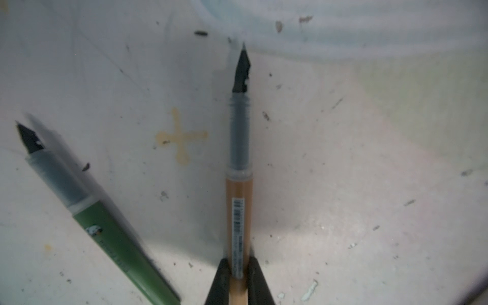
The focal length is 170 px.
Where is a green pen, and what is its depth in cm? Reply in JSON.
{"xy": [89, 211], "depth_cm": 8.5}
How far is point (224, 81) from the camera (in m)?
0.069
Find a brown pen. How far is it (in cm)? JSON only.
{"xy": [239, 170], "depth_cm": 7.0}
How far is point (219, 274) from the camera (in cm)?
7.9
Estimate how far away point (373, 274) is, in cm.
9.1
